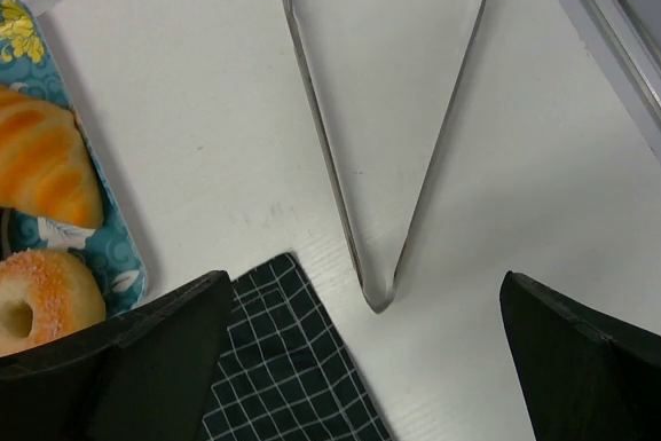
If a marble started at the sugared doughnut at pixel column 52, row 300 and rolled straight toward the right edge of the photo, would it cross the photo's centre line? Yes.
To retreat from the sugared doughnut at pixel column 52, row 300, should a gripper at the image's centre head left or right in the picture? Right.
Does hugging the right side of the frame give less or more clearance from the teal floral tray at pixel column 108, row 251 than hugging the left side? More.
